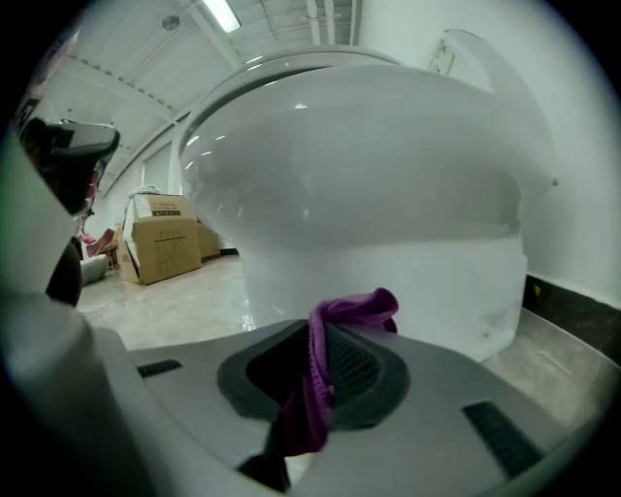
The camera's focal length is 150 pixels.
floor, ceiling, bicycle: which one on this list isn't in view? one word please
bicycle

Estimate how far the cloth located at (351, 310) lies from the spot at pixel (189, 248) in the physical scene.
1493 millimetres

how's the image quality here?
a bit soft, with fisheye distortion and dark corners

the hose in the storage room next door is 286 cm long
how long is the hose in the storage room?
286 cm

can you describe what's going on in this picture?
a gripper is holding a purple cloth in front of a big, glossy white fixture that looks like a toilet. there are cardboard boxes in the background on the left, and the room has pale walls and a light strip overhead.

